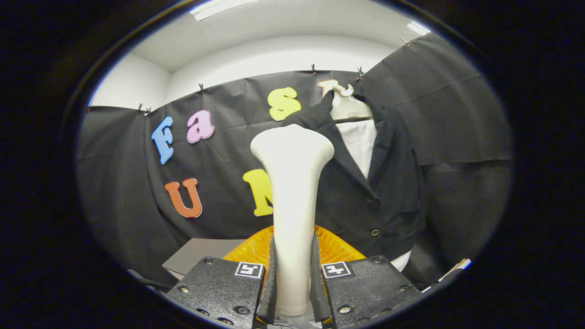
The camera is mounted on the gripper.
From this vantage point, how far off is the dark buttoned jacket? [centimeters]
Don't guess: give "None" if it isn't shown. Approx. 33.1 centimetres.
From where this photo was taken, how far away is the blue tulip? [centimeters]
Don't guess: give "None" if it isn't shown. None
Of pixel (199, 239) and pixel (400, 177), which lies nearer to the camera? Pixel (400, 177).
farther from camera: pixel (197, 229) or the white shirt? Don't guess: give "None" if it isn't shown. Pixel (197, 229).
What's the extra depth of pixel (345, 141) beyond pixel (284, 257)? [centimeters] Approx. 27.2 centimetres.
